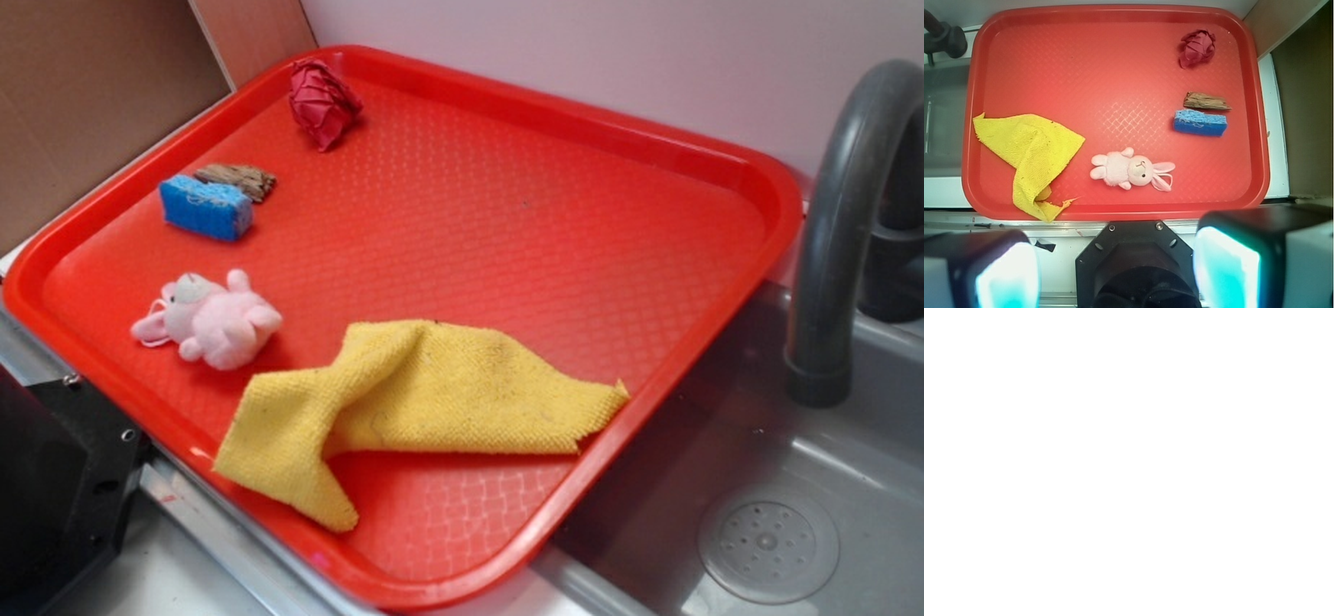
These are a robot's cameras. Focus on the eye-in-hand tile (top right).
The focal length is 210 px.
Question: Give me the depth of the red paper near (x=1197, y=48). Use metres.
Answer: 0.276 m

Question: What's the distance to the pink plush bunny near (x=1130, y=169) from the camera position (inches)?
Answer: 10.5 in

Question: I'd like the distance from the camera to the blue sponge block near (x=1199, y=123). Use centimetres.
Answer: 27.4 cm

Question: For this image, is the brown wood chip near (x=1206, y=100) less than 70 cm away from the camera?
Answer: yes

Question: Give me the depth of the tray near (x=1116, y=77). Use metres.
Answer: 0.294 m

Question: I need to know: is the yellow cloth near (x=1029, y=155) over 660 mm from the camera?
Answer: no

